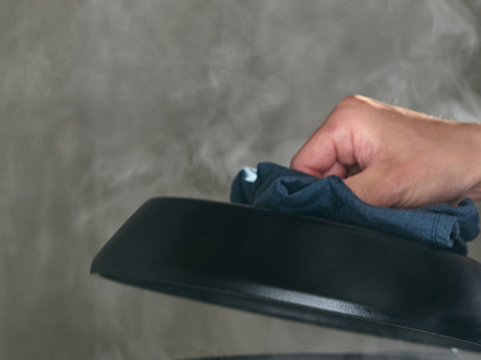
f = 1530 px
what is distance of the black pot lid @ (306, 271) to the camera ~84.1 cm
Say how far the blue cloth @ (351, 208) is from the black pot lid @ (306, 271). ~8.2 cm
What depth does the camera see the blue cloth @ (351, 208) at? ~90.9 cm
